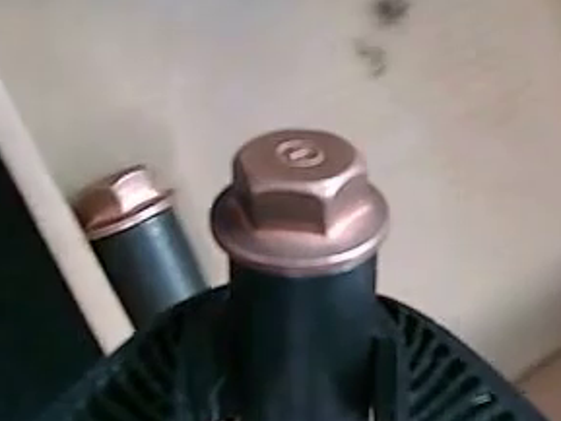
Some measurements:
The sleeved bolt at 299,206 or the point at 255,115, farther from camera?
the point at 255,115

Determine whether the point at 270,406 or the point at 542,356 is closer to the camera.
the point at 270,406

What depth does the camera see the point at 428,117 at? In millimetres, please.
around 224 millimeters

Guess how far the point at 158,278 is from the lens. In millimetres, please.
around 194 millimeters

